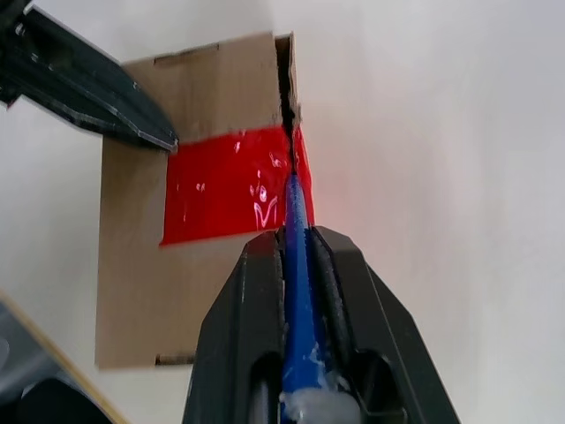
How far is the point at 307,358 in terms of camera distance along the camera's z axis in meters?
0.060

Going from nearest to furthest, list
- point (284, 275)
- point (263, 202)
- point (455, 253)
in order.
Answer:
point (284, 275) < point (263, 202) < point (455, 253)

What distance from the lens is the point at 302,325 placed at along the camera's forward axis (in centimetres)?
6.3

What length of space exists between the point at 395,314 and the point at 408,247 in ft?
0.444

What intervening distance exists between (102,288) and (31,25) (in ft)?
0.342

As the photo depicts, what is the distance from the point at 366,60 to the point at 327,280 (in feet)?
0.627

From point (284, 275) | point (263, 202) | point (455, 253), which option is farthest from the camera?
point (455, 253)

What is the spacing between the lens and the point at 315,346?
0.062 metres

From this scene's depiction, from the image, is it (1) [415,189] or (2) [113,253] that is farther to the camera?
(1) [415,189]

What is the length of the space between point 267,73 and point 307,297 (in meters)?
0.108

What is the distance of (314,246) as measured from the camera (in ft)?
0.262

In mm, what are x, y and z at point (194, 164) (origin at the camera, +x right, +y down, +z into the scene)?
(-34, -19, 143)

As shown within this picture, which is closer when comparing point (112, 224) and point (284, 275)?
point (284, 275)

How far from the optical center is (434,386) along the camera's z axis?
0.181 ft

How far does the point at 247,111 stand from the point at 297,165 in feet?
0.102

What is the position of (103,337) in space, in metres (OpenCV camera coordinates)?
(-0.064, 0.047, 0.128)

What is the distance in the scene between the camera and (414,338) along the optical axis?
0.200 ft

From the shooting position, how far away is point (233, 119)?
0.474 feet

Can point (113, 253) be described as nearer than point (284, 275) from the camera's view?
No

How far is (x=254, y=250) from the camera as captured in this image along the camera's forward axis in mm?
77

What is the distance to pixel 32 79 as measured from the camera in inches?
5.26

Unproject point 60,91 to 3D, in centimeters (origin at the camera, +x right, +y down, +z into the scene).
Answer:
(-8.5, -4.6, 13.5)

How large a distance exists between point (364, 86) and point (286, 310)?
0.185 m
